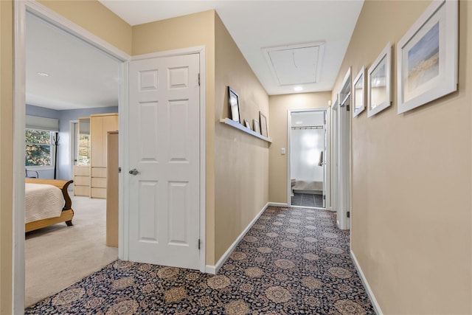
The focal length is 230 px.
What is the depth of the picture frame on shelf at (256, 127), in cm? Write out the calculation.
Edges: (255, 118), (256, 132)
Actual span ≈ 23.1 cm
Apparent span = √((256 - 255)² + (132 - 118)²) = 14 px
Distance = focal length × actual span / apparent span = 230 × 23.1 / 14 = 379.5 cm
